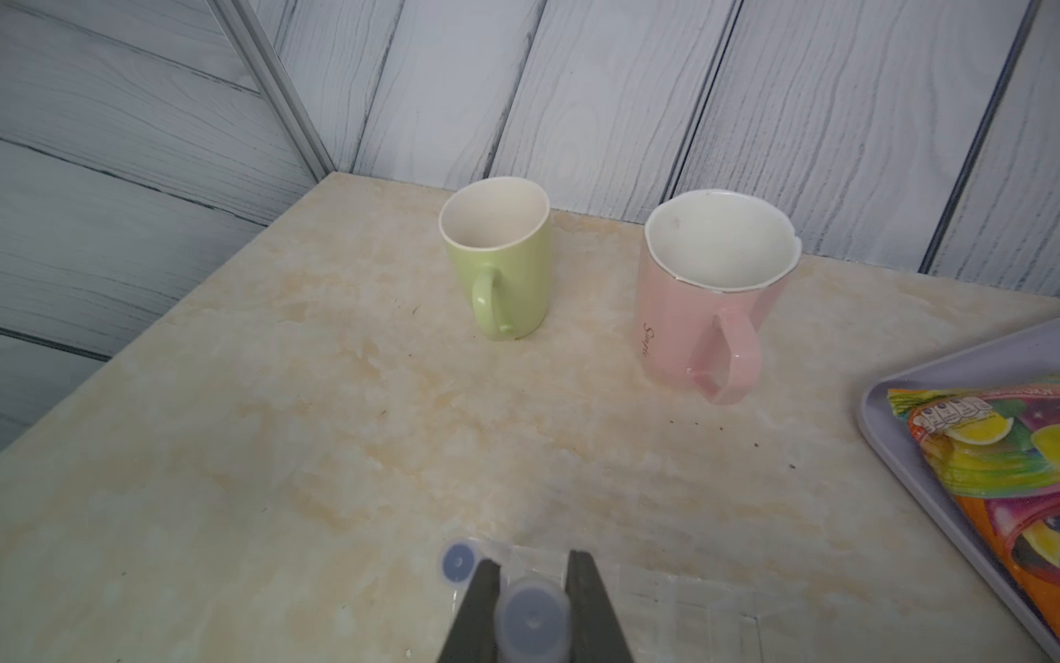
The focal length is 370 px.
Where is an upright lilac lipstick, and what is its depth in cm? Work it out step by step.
Pixel: (533, 622)
Edge pixels: (494, 618), (571, 618)
Size in the image = 571 − 494 = 77 px
Real size ≈ 1.5 cm
Distance from the camera = focal length × real size / size in the image = 370 × 1.5 / 77 = 7.2 cm
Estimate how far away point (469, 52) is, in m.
0.37
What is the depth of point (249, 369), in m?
0.35
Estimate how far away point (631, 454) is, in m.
0.26
